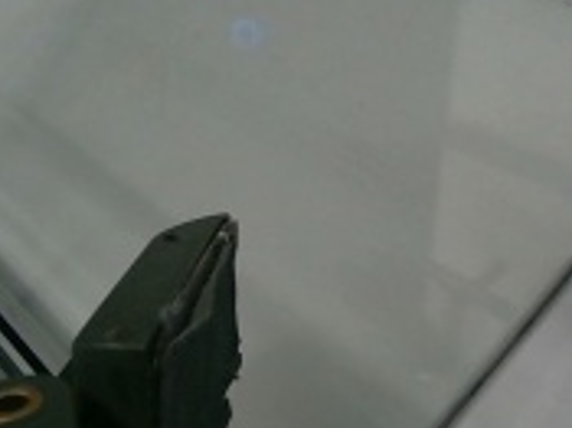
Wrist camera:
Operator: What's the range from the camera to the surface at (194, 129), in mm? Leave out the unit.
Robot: 181
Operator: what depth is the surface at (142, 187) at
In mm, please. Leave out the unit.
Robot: 182
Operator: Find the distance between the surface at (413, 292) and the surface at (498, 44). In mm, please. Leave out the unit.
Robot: 56
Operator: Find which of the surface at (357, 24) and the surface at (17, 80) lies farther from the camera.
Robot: surface at (17, 80)
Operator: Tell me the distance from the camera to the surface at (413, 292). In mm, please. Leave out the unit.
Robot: 135
